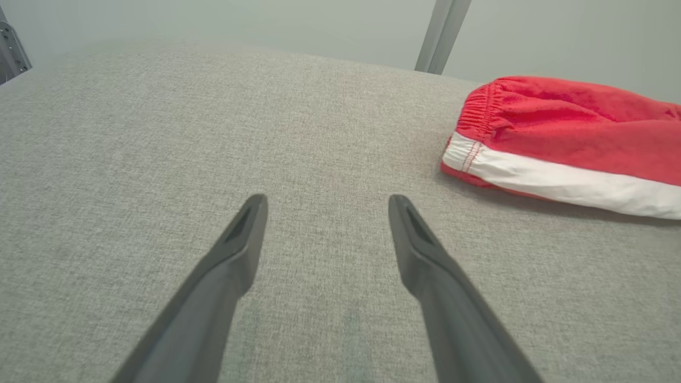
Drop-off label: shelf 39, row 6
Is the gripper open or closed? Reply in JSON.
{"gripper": "open"}

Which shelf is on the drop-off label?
Shelf 39

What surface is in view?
A grey, fabric-like surface

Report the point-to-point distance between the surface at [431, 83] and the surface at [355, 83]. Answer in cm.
9.7 cm.

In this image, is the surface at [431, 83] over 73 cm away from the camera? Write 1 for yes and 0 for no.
0

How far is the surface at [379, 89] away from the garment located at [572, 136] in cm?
17.5 cm.

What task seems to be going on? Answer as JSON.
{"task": "handling or folding a garment"}

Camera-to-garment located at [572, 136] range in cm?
20.1 cm.

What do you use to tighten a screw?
A screwdriver

